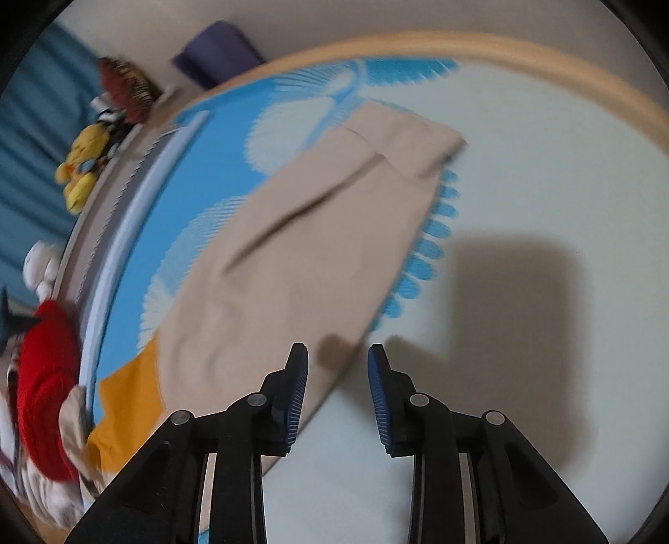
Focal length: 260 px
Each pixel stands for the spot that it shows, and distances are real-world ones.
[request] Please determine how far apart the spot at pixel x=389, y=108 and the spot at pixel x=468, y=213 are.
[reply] 12.4 cm
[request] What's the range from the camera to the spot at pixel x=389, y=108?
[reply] 18.5 cm
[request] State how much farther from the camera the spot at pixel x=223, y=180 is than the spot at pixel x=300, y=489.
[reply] 15.9 cm
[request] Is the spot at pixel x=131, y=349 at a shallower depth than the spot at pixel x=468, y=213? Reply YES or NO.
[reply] NO
